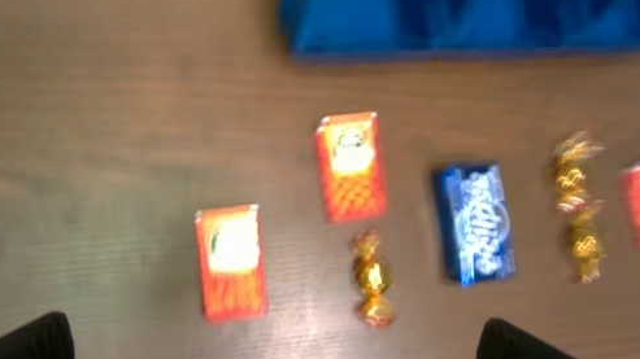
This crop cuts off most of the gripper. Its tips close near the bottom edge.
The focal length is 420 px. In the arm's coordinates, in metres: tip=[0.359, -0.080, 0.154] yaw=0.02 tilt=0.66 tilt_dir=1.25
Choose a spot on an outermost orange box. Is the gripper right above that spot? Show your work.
Outermost orange box: at (233, 261)
Where the gripper would land: (215, 284)
Error right in the image ≈ 0.009 m
Error up in the image ≈ 0.014 m
Image right, in the arm's axes = (cos(yaw), sin(yaw)) = (cos(0.02), sin(0.02)) = (1.000, 0.020)
Image up, in the arm's axes = (-sin(yaw), cos(yaw)) = (-0.020, 1.000)
Move = error right · image right + error up · image up = 0.009 · (1.000, 0.020) + 0.014 · (-0.020, 1.000) = (0.009, 0.014) m
New position = tip + move = (0.359, -0.080) + (0.009, 0.014) = (0.368, -0.066) m
Distance to move = √(0.009² + 0.014²) = 0.017 m
Lined up (within 0.02 m)? 0.017 < 0.02, so yes
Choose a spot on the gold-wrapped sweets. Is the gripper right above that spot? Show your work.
Gold-wrapped sweets: at (375, 280)
Where the gripper would land: (215, 284)
Error right in the image ≈ 0.101 m
Error up in the image ≈ 0.003 m
Image right, in the arm's axes = (cos(yaw), sin(yaw)) = (cos(0.02), sin(0.02)) = (1.000, 0.020)
Image up, in the arm's axes = (-sin(yaw), cos(yaw)) = (-0.020, 1.000)
Move = error right · image right + error up · image up = 0.101 · (1.000, 0.020) + 0.003 · (-0.020, 1.000) = (0.101, 0.005) m
New position = tip + move = (0.359, -0.080) + (0.101, 0.005) = (0.460, -0.075) m
Distance to move = √(0.101² + 0.005²) = 0.101 m
Lined up (within 0.02 m)? 0.101 ≥ 0.02, so no
